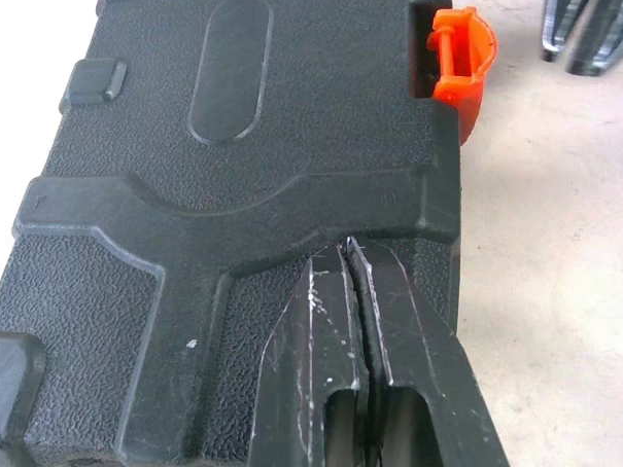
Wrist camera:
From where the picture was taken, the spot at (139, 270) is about 4.3 inches away.
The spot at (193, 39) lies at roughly 5.7 inches from the camera.
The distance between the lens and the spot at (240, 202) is 4.4 inches.
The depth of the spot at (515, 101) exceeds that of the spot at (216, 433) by 3.3 inches.
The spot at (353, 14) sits 5.2 inches from the camera.
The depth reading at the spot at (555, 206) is 6.0 inches.
